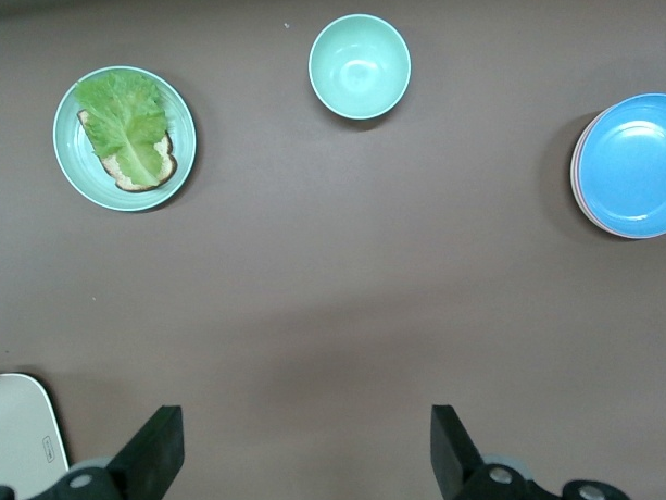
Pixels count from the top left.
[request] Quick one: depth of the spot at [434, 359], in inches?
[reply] 25.3in
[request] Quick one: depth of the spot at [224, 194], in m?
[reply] 0.619m
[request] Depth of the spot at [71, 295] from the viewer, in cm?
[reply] 63.2cm
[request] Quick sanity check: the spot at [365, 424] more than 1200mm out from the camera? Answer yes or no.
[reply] no
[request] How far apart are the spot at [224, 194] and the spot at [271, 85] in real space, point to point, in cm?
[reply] 17.0cm
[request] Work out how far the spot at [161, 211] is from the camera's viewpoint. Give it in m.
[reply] 0.621m
